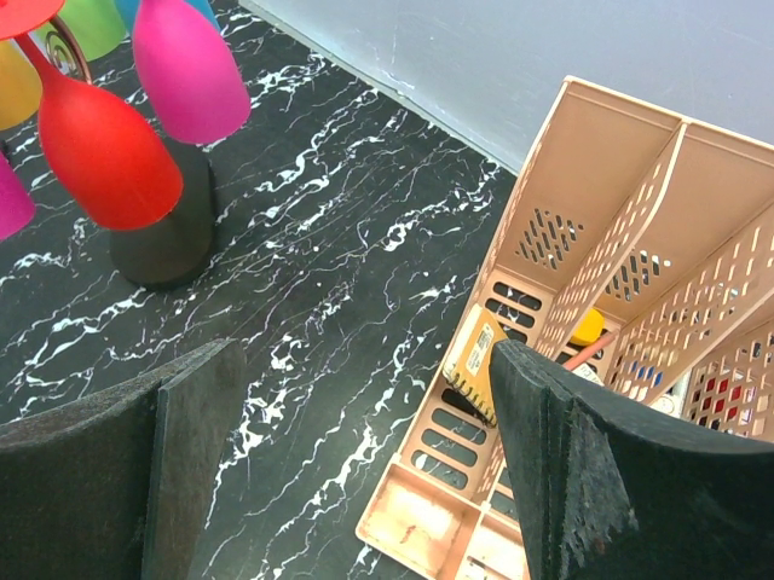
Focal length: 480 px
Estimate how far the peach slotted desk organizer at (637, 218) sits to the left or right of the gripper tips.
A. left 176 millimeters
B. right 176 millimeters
B
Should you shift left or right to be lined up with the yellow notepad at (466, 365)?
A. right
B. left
A
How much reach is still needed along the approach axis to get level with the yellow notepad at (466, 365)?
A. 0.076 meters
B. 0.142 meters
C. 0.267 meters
B
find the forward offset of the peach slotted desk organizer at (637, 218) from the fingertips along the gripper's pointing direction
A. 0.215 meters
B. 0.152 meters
B
